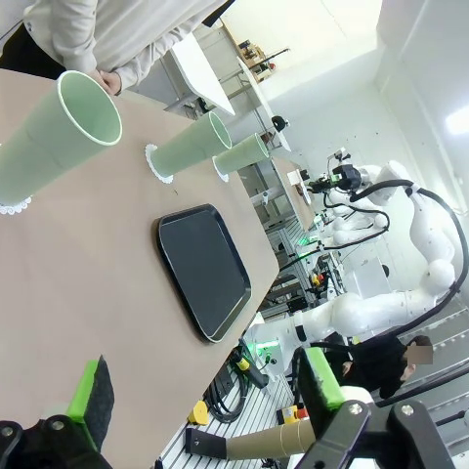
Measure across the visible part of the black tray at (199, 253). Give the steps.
Physical size ≈ 26.6 cm
Edge pixels: (180, 212), (231, 324)
Size in pixels = √((231 − 180)² + (324 − 212)²) = 123 px
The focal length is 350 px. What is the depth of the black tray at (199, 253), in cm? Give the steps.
Distance = focal length × physical size ÷ size in pixels = 350 × 26.6 ÷ 123 = 75.7 cm
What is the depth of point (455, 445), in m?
2.295
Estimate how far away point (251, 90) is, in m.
4.037
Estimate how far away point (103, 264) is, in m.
0.483
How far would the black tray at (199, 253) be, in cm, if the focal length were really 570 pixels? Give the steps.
Distance = focal length × physical size ÷ size in pixels = 570 × 26.6 ÷ 123 = 123.3 cm
